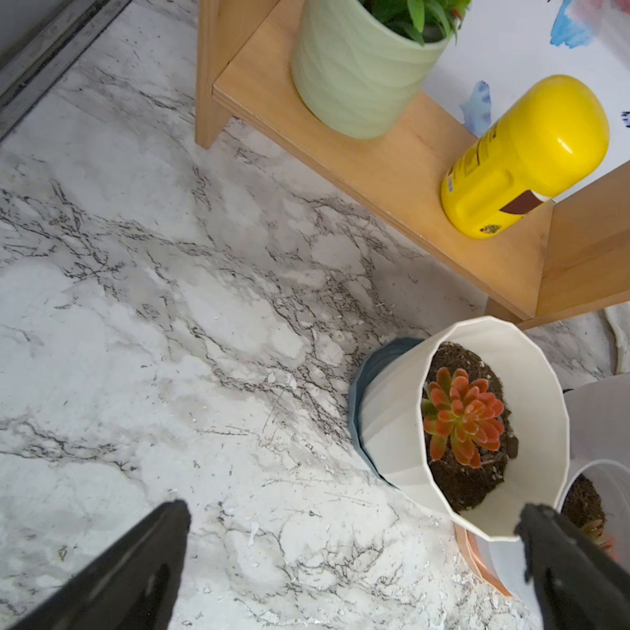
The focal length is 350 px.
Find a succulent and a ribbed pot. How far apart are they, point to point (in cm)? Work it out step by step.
Succulent: at (462, 410), depth ≈ 25.1 cm
Ribbed pot: at (360, 71), depth ≈ 24.1 cm
Difference in the image plane ≈ 23.1 cm
Depth difference = 25.1 - 24.1 = 1.0 cm
Straight-line distance = sqrt(difference in the image plane^2 + depth difference^2) = sqrt(23.1^2 + 1.0^2) = 23.1 cm
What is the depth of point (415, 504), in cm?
33.6
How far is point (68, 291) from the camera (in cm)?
25.7
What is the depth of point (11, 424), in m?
0.23
